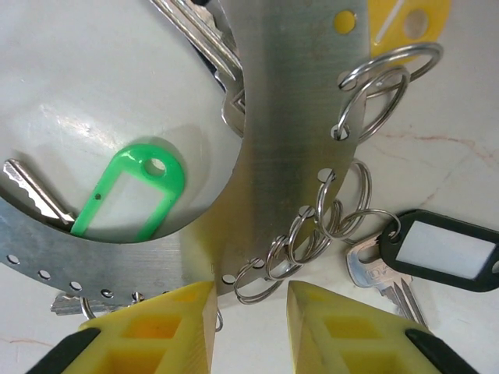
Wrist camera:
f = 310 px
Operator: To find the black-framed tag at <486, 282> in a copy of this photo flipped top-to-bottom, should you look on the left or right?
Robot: right
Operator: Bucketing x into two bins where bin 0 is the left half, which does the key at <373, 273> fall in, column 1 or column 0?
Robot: column 1
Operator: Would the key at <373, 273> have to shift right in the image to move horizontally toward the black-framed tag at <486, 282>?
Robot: yes
